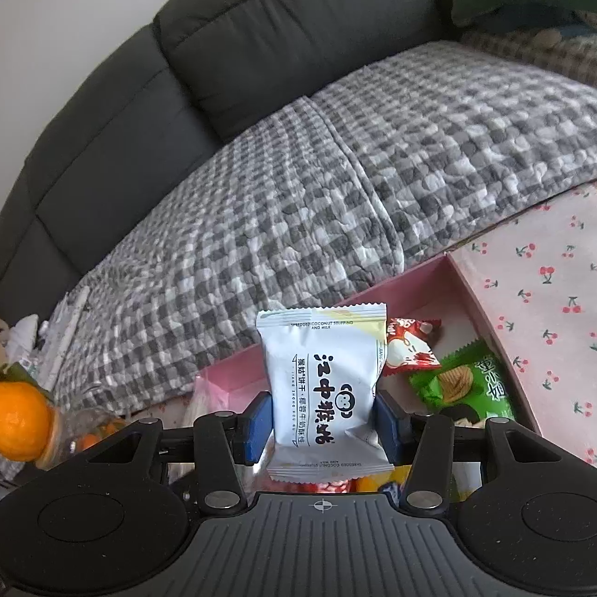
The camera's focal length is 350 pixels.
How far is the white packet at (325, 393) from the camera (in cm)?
14.9
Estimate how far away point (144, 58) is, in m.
0.555
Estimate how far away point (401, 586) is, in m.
0.037
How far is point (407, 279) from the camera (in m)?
0.250
